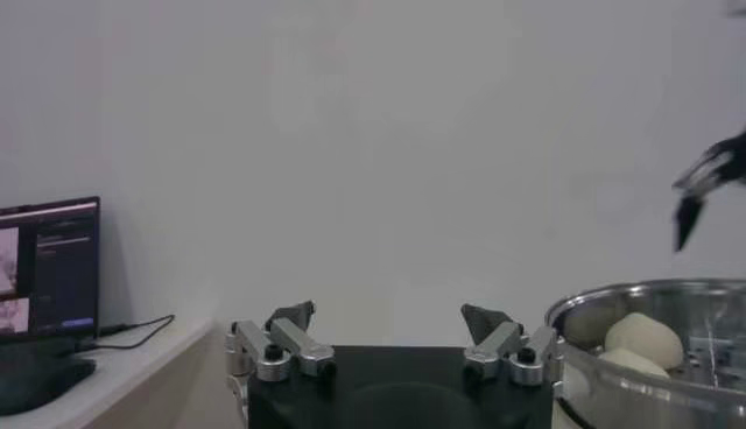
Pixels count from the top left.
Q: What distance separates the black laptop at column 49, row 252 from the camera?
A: 696 mm
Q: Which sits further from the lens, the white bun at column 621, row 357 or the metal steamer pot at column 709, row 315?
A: The metal steamer pot
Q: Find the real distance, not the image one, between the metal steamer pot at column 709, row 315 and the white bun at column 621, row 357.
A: 159 mm
